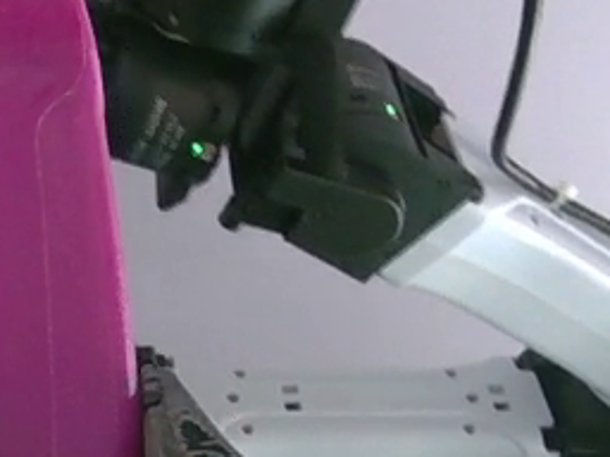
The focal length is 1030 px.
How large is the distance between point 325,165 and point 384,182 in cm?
2.6

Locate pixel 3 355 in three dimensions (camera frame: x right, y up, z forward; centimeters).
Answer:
(-3.7, -1.6, 12.2)

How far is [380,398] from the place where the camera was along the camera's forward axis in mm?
522

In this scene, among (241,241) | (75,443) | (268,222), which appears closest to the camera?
(75,443)

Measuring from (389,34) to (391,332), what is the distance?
234 mm

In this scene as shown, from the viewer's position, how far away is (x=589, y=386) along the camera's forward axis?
1.613 ft

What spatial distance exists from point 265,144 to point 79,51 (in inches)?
8.35

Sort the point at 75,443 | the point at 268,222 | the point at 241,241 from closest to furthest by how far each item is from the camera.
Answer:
the point at 75,443 → the point at 268,222 → the point at 241,241

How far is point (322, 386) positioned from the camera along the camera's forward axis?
52.4 centimetres

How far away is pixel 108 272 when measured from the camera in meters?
0.134

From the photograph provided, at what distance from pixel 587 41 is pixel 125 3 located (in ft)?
1.826

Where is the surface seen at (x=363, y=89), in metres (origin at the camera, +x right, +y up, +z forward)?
(0.018, 0.049, 0.379)

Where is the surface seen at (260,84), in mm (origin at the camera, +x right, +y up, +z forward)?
(-16, 48, 352)

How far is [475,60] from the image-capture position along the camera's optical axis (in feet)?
2.660

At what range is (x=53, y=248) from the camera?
13.2 cm

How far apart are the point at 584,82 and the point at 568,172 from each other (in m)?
0.069

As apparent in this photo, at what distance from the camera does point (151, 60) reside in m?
0.338

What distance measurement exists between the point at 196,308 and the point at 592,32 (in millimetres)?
360

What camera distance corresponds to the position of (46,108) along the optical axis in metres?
0.144

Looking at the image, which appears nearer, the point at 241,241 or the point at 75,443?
the point at 75,443

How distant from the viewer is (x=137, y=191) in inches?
31.99

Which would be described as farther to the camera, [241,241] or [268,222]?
[241,241]
